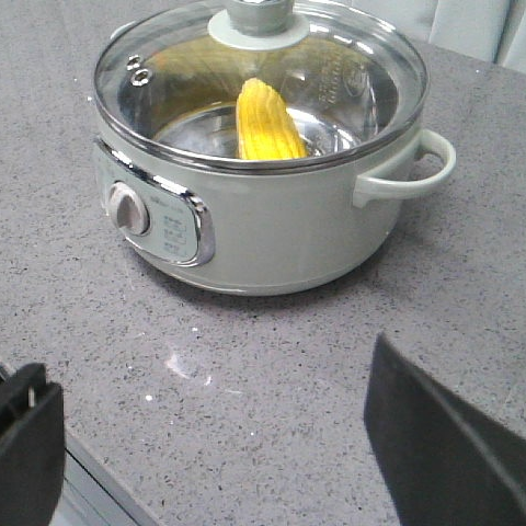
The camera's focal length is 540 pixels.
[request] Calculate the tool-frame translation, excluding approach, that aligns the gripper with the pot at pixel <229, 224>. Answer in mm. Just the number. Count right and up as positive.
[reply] +14, -34
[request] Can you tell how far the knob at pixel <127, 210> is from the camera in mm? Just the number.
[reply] 373
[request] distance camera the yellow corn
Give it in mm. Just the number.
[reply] 411
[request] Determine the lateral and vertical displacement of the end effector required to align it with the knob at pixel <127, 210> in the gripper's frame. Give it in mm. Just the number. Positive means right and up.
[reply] -55, -34
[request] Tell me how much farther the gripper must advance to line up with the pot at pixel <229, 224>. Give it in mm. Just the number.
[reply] 230
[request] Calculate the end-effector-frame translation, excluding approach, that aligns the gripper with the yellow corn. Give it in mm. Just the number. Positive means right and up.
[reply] +46, +8
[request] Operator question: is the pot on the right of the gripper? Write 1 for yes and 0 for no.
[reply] 1
